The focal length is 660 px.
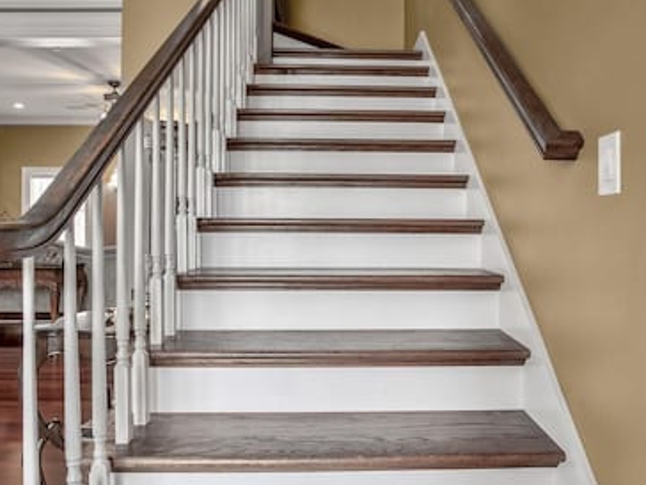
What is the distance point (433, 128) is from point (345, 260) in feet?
3.56

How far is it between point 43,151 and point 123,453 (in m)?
9.80

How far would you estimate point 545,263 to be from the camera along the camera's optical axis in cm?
187

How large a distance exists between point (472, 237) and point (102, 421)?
1479 mm

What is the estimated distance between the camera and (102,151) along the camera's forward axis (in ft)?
4.78

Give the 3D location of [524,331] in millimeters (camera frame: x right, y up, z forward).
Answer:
(609, -267, 1975)

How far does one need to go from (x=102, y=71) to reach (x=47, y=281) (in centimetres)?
305

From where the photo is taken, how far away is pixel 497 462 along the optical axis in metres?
1.63

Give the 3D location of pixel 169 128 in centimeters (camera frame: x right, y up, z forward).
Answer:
(-45, 34, 199)

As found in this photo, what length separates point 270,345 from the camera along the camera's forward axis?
1995 millimetres

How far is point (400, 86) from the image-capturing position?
12.3 feet

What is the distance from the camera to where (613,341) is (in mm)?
1424

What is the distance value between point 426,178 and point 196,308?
3.69 feet

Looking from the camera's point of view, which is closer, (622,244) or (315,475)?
(622,244)

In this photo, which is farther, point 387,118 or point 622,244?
point 387,118

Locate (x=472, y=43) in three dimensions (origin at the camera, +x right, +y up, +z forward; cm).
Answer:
(64, 85, 278)

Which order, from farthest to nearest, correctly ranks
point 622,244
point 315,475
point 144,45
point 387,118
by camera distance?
point 144,45 → point 387,118 → point 315,475 → point 622,244

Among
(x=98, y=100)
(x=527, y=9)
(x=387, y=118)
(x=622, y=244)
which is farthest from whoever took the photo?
(x=98, y=100)

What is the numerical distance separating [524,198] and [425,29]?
8.04 feet

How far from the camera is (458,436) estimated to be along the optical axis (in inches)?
68.9

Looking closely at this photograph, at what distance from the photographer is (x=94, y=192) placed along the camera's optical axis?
58.2 inches

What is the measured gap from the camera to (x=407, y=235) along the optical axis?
2.53 metres

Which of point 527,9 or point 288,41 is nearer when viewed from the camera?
point 527,9
